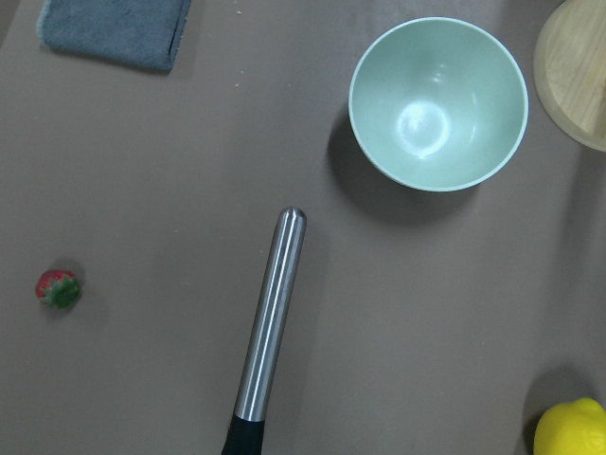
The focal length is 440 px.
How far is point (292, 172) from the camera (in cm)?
38.1
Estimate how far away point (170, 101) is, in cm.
38.9
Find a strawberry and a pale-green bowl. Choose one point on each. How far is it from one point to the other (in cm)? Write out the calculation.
Strawberry: pixel (58, 288), depth ≈ 35.0 cm
Pale-green bowl: pixel (438, 95), depth ≈ 37.1 cm
Difference across the image ≈ 35.0 cm
Depth difference = 37.1 - 35.0 = 2.1 cm
Straight-line distance = √(difference across the image² + depth difference²) = √(35.0² + 2.1²) = 35.1 cm
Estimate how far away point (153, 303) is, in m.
0.374
